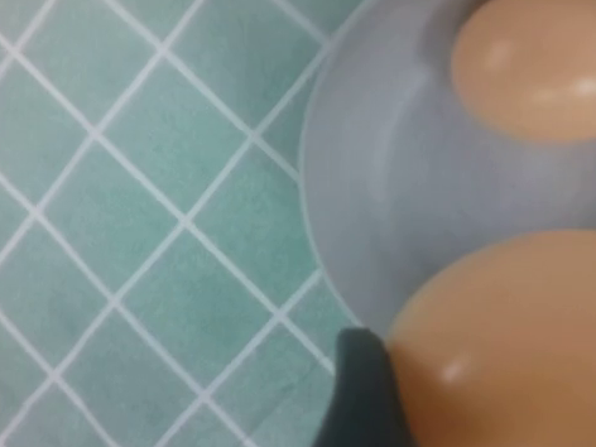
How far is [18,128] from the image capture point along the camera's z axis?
0.952 ft

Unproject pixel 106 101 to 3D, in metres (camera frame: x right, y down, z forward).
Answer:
(-0.070, -0.045, 0.279)

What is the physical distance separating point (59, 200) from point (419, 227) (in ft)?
0.445

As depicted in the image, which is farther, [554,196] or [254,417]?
[254,417]

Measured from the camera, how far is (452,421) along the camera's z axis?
0.105 meters

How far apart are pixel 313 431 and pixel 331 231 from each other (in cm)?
7.7

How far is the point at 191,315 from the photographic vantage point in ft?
0.888

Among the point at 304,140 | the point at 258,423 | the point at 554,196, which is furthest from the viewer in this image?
the point at 258,423

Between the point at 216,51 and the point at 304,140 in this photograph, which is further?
the point at 216,51

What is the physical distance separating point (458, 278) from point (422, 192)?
0.130 meters

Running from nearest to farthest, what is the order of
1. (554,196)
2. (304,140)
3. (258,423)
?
1. (304,140)
2. (554,196)
3. (258,423)

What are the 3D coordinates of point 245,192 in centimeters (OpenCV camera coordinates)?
(-1.8, -1.1, 26.5)

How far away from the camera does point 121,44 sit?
0.910ft

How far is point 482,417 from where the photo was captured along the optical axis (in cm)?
10.4

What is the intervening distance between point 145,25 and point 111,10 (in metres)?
0.015

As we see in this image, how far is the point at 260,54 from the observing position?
26.2 cm

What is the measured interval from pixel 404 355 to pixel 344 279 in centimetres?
11.2

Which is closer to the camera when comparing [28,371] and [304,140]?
[304,140]

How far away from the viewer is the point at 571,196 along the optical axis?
0.233 m

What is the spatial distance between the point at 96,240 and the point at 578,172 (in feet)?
0.547

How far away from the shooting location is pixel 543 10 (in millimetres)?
200

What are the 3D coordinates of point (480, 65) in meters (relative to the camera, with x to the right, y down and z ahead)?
(0.047, -0.041, 0.204)

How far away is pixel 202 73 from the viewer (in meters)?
0.269
